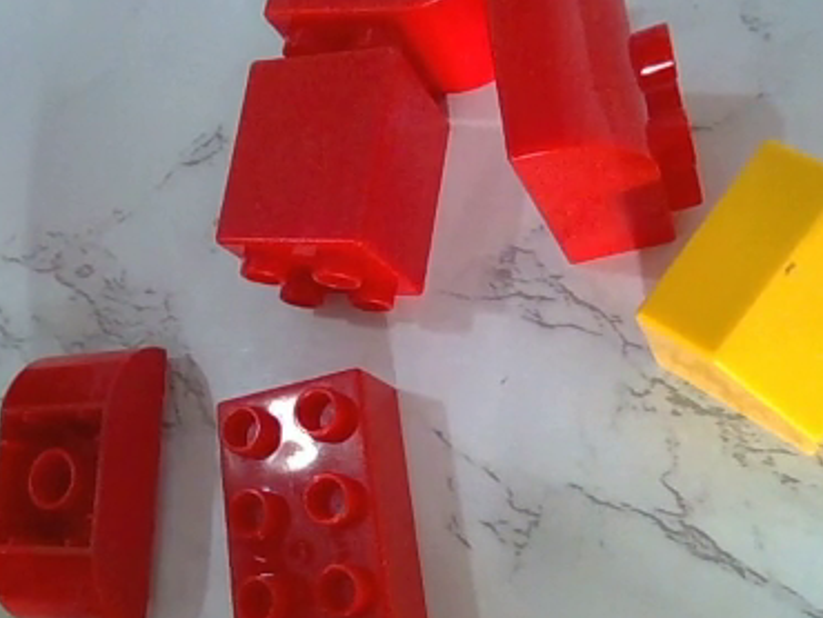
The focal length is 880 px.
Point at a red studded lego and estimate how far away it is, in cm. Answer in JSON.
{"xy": [330, 594], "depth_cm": 15.1}
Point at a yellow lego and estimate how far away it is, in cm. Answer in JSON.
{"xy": [804, 281], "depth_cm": 12.1}
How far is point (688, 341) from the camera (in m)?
0.12
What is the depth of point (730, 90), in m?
0.16
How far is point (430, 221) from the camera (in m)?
0.18
